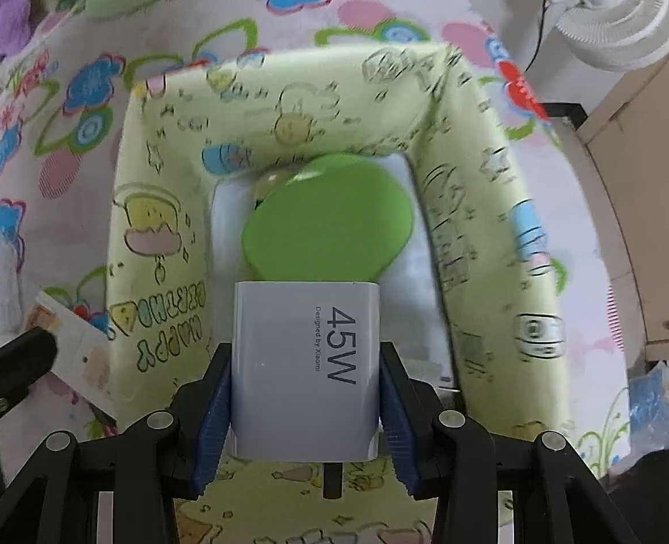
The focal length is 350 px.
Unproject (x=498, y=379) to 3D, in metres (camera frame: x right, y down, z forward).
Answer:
(0.069, 0.045, 0.131)

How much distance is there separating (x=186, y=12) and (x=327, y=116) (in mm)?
260

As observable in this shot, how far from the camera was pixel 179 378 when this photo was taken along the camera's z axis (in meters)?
0.135

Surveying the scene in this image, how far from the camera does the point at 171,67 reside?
0.247m

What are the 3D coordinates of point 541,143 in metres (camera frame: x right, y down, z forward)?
(0.166, -0.099, 0.231)

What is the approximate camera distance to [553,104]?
0.998 meters

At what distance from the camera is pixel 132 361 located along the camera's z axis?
0.355ft

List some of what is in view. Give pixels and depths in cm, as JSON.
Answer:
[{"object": "white charger block", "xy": [306, 370], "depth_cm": 9.6}, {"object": "pale green fabric storage box", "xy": [171, 227], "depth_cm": 14.7}]

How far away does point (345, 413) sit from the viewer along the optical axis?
0.095 meters

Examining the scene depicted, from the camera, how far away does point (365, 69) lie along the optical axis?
13.8 centimetres

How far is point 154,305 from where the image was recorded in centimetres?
12.8

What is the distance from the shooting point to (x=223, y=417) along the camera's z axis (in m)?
0.088

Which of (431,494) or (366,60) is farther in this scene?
(366,60)

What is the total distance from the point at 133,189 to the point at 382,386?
11.7 centimetres

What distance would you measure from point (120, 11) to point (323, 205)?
1.217 feet

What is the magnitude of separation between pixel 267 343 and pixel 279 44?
262 mm

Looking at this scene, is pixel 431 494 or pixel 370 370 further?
pixel 370 370
